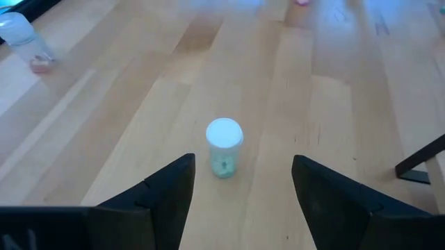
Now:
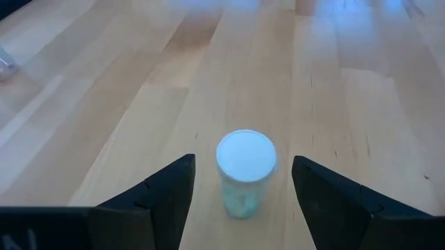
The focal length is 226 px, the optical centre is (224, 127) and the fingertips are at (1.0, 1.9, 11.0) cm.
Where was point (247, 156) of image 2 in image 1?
[224, 134]
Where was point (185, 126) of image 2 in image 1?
[186, 115]
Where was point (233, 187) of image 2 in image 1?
[218, 154]
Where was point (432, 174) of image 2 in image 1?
[359, 157]
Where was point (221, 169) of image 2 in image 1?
[209, 142]
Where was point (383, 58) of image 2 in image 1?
[347, 69]
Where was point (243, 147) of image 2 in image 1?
[223, 129]
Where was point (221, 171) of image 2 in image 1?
[210, 144]
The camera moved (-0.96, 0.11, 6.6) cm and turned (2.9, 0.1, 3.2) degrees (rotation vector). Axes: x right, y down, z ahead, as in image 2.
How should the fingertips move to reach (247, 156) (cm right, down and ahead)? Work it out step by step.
In image 1: (224, 134)
Lens distortion: small
Without the rotation = (224, 134) rotated by (-2.9, -0.1, -3.2) degrees = (224, 145)
Parallax in x = 224 - 247 = -23 px
Pixels from centre = 224 - 224 = 0 px
Depth = (focal length * move right - pixels from centre * move ahead) / parallax = (226 * (-0.96) - 0 * 6.6) / (-23) = (-216.96 - 0) / (-23) = -216.96 / (-23) = 9.4 cm
Right of the camera = (x - centre x) * depth / focal length = (247 - 224) * 9.4 / 226 = 1.0 cm
Down from the camera = (y - centre y) * depth / focal length = (156 - 127) * 9.4 / 226 = 1.2 cm
Offset = (right, down, depth) - fingertips = (1.0, 1.2, 9.4) - (1.0, 1.9, 11.0) = (0.0, -0.7, -1.6) cm
Between the fingers? maybe
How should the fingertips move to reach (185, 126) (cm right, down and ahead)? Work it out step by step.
In image 1: (186, 115)
Lens distortion: small
Without the rotation = (186, 115) rotated by (-2.9, -0.1, -3.2) degrees = (185, 129)
Parallax in y = 129 - 126 = 3 px, too small to triangulate
Depth: about 18.6 cm
Right of the camera = (x - centre x) * depth / focal length = (185 - 224) * 18.6 / 226 = -3.2 cm
Down from the camera = (y - centre y) * depth / focal length = (126 - 127) * 18.6 / 226 = -0.1 cm
Offset = (right, down, depth) - fingertips = (-3.2, -0.1, 18.6) - (1.0, 1.9, 11.0) = (-4.2, -2.0, 7.6) cm
Between the fingers? no
